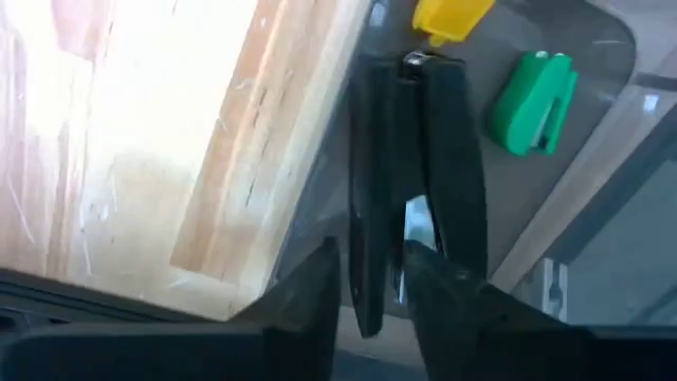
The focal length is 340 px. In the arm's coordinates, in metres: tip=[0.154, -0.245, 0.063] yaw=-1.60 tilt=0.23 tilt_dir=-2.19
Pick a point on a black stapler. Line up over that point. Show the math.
Black stapler: at (444, 159)
Going straight down, the gripper lands at: (373, 253)
Offset right in the picture ≈ 0.023 m
Offset up in the picture ≈ 0.029 m
Picture right, in the arm's axes = (cos(yaw), sin(yaw)) = (cos(-1.60), sin(-1.60)) = (-0.029, -1.000)
Picture up, in the arm's axes = (-sin(yaw), cos(yaw)) = (1.000, -0.029)
Move = offset right × picture right + offset up × picture up = 0.023 × (-0.029, -1.000) + 0.029 × (1.000, -0.029) = (0.028, -0.024) m
New position = tip + move = (0.154, -0.245) + (0.028, -0.024) = (0.182, -0.269) m
Length of the move = √(0.028² + (-0.024)²) = 0.037 m
Lined up to begin with (within 0.02 m)? 0.037 ≥ 0.02, so no
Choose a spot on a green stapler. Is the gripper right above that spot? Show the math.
Green stapler: at (533, 101)
Going straight down, the gripper lands at: (373, 253)
Offset right in the picture ≈ 0.082 m
Offset up in the picture ≈ 0.036 m
Picture right, in the arm's axes = (cos(yaw), sin(yaw)) = (cos(-1.60), sin(-1.60)) = (-0.029, -1.000)
Picture up, in the arm's axes = (-sin(yaw), cos(yaw)) = (1.000, -0.029)
Move = offset right × picture right + offset up × picture up = 0.082 × (-0.029, -1.000) + 0.036 × (1.000, -0.029) = (0.034, -0.083) m
New position = tip + move = (0.154, -0.245) + (0.034, -0.083) = (0.188, -0.328) m
Length of the move = √(0.034² + (-0.083)²) = 0.090 m
Lined up (within 0.02 m)? 0.090 ≥ 0.02, so no
